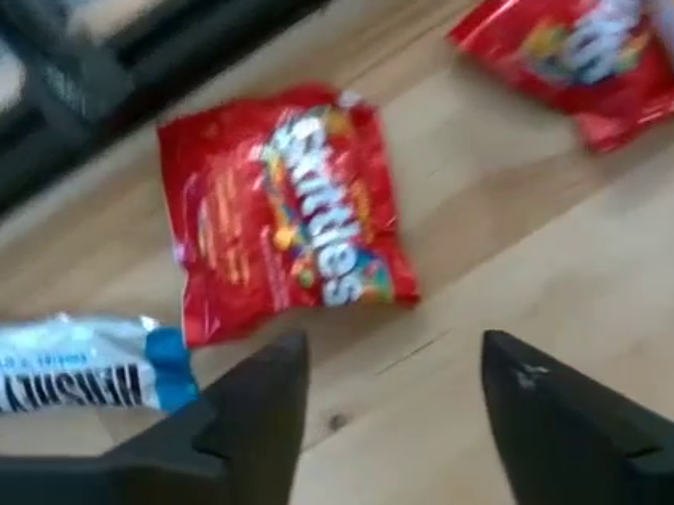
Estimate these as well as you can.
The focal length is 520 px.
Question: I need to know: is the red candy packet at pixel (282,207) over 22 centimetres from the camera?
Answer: No.

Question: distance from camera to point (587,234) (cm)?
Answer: 15.2 centimetres.

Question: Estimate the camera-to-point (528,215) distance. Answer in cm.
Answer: 15.4 centimetres.

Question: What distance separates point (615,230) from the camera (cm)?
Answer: 15.2 centimetres.

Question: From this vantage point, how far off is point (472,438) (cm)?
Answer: 15.3 centimetres.

